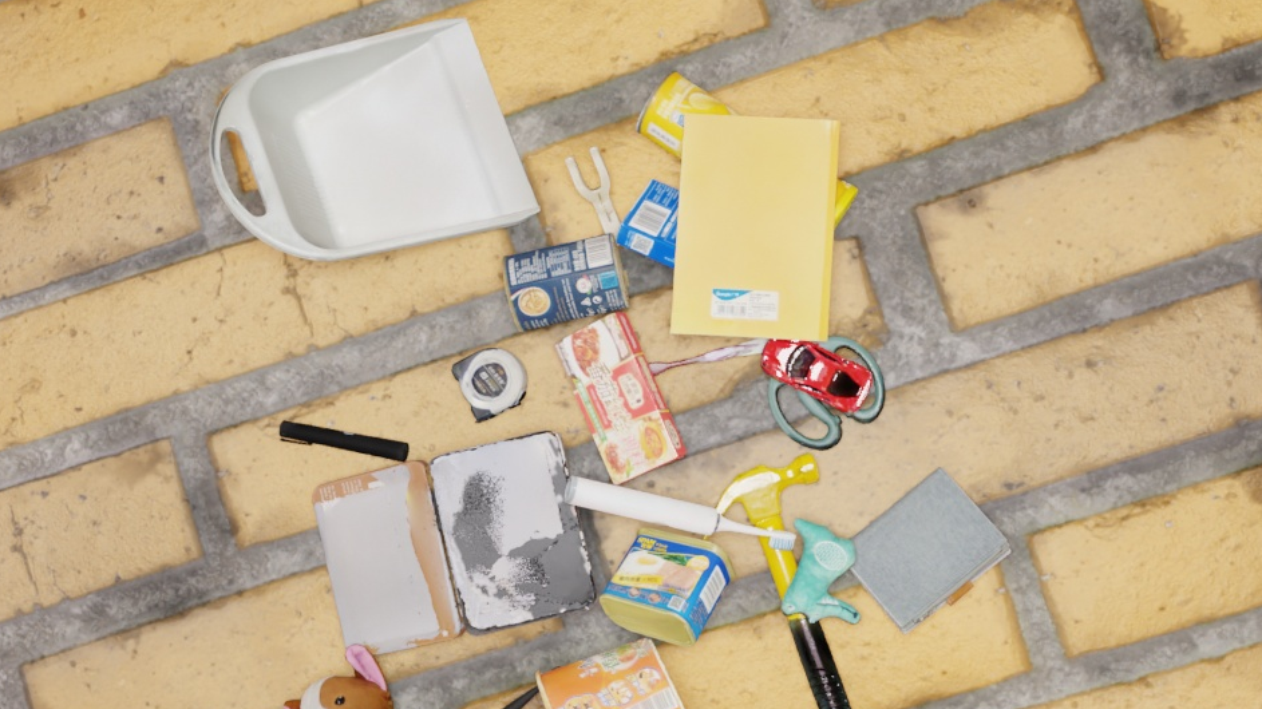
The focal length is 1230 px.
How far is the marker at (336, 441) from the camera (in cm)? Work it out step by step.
Edge pixels: (278, 429), (409, 453)
True size across the line of sight ≈ 13.3 cm
Size in the image = √((409 - 278)² + (453 - 429)²) = 133 px
Distance from the camera = focal length · true size / size in the image = 1230 · 13.3 / 133 = 123.0 cm
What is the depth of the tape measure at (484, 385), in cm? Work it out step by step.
Edge pixels: (462, 395), (523, 366)
True size across the line of sight ≈ 6.7 cm
Size in the image = √((523 - 462)² + (395 - 366)²) = 68 px
Distance from the camera = focal length · true size / size in the image = 1230 · 6.7 / 68 = 121.2 cm
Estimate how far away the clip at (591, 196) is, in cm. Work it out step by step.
Edge pixels: (589, 148), (620, 227)
True size across the line of sight ≈ 8.2 cm
Size in the image = √((620 - 589)² + (227 - 148)²) = 85 px
Distance from the camera = focal length · true size / size in the image = 1230 · 8.2 / 85 = 118.7 cm
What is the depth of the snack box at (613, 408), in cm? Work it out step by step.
Edge pixels: (587, 325), (651, 471)
True size across the line of sight ≈ 15.3 cm
Size in the image = √((651 - 587)² + (471 - 325)²) = 159 px
Distance from the camera = focal length · true size / size in the image = 1230 · 15.3 / 159 = 118.4 cm
